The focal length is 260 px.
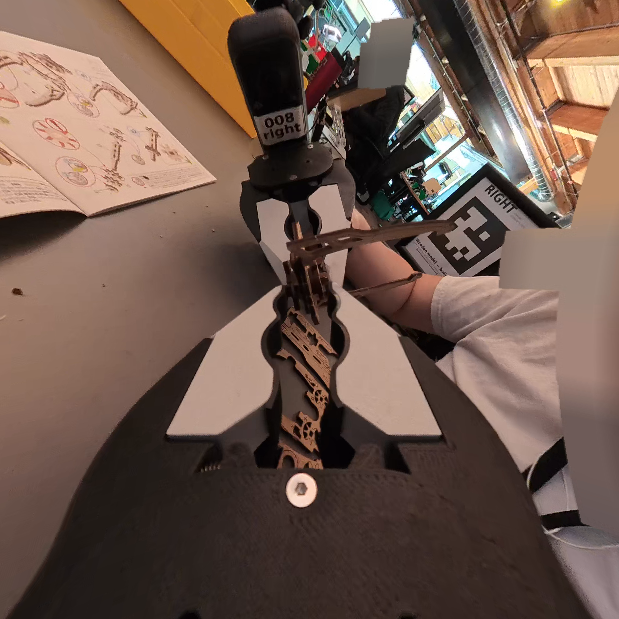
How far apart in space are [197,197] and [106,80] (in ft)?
0.428

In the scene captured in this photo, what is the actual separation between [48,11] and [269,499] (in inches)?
16.33

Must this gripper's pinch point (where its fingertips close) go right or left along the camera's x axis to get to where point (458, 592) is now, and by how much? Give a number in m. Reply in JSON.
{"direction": "right", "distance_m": 0.023}

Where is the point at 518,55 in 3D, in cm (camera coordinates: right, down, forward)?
(344.8, -419.2, 428.3)

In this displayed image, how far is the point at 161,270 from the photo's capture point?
0.577ft

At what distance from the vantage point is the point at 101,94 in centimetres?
22.2

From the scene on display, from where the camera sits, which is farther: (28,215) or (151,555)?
(28,215)

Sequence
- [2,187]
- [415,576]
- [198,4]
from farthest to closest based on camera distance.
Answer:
[198,4] > [2,187] > [415,576]

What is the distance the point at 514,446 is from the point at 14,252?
0.406 m

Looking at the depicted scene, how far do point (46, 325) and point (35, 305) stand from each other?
0.035 feet

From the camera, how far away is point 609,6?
311.6cm

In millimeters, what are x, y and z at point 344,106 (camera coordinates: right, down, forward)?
(167, -961, 1232)

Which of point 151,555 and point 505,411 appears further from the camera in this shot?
point 505,411

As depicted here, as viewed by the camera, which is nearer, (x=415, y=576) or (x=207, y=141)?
(x=415, y=576)

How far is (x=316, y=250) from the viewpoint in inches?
5.00

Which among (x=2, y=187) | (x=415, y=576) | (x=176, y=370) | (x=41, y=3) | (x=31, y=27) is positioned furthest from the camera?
(x=41, y=3)

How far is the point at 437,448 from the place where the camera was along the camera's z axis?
6.1 centimetres

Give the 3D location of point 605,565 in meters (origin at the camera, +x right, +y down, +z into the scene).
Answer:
(0.221, 0.191, 0.194)

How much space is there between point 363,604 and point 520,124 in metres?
7.088

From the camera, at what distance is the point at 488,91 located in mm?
4797

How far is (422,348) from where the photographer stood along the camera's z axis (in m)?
0.592

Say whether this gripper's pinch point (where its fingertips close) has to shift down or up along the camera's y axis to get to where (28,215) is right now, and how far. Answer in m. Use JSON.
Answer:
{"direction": "up", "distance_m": 0.035}

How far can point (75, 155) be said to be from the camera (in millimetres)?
171

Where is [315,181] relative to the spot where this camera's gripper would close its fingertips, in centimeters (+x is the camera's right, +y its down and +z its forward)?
(0.5, -9.0, 5.9)

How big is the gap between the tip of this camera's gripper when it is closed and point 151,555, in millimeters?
126

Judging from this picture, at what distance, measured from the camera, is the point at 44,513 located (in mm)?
91

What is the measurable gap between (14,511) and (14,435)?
0.025m
